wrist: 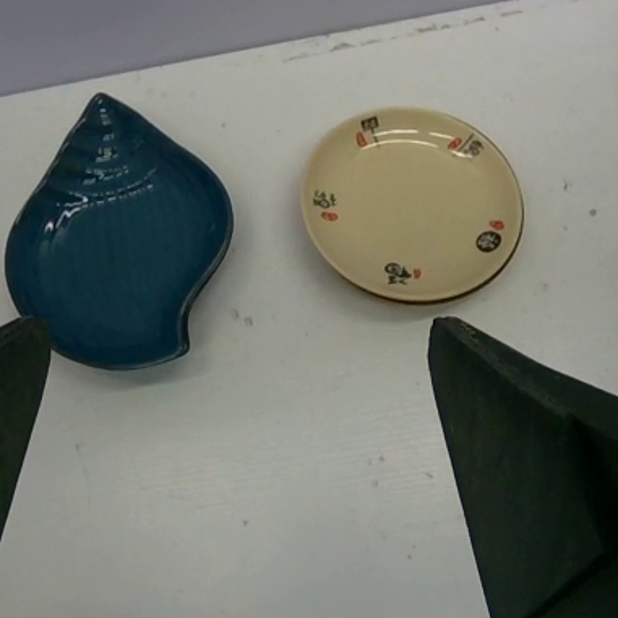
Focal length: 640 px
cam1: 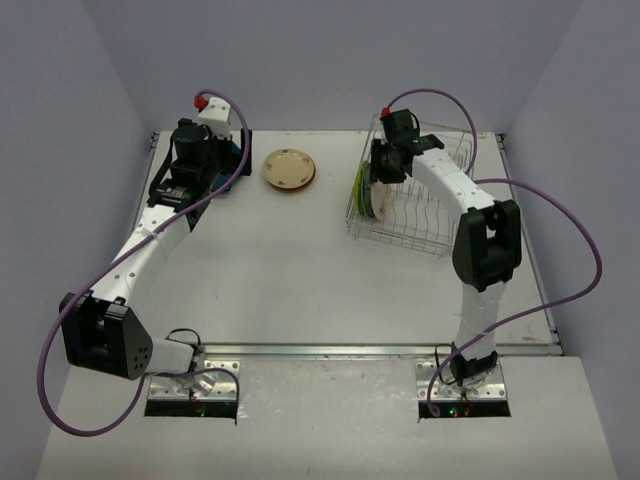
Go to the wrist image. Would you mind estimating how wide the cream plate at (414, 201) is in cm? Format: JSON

{"result_cm": 15.3}

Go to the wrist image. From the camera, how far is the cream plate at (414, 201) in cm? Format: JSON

{"result_cm": 44.6}

